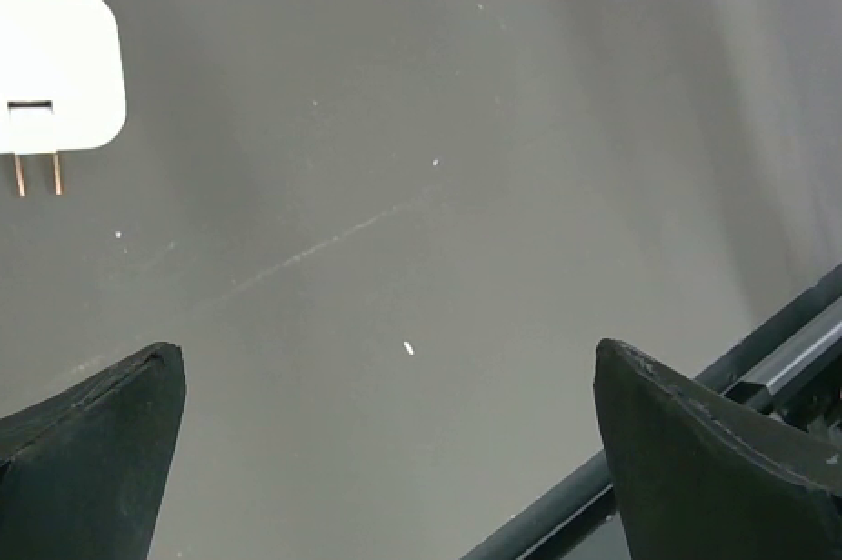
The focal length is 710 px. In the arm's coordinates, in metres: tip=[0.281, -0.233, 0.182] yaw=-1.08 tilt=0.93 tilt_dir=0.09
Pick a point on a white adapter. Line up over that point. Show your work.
White adapter: at (19, 62)
Spot straight below the gripper: (207, 300)
Gap right in the image ≈ -0.070 m
Gap up in the image ≈ 0.087 m
Image right, in the arm's axes = (cos(yaw), sin(yaw)) = (cos(-1.08), sin(-1.08)) = (0.471, -0.882)
Image up, in the arm's axes = (-sin(yaw), cos(yaw)) = (0.882, 0.471)
Move = gap right * image right + gap up * image up = -0.070 * (0.471, -0.882) + 0.087 * (0.882, 0.471) = (0.044, 0.103) m
Target = tip + move = (0.281, -0.233) + (0.044, 0.103) = (0.325, -0.130) m
Length of the move = sqrt(0.044^2 + 0.103^2) = 0.112 m
Already lined up (within 0.02 m)? 0.112 >= 0.02, so no
